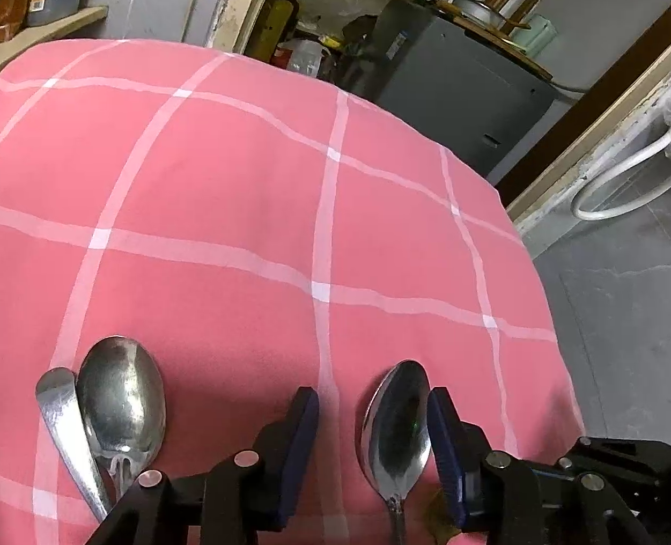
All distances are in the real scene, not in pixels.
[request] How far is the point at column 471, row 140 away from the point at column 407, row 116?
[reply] Approx. 228 millimeters
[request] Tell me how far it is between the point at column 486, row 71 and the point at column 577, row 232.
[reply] Approx. 501 millimeters
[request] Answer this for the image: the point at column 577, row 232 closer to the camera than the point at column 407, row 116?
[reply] Yes
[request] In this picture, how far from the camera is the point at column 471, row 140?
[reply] Approx. 918 millimeters
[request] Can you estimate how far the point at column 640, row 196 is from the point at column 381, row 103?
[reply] Approx. 698 millimeters
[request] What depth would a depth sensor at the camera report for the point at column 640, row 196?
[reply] Approx. 448 millimeters
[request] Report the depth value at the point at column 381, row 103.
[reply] Approx. 834 millimeters
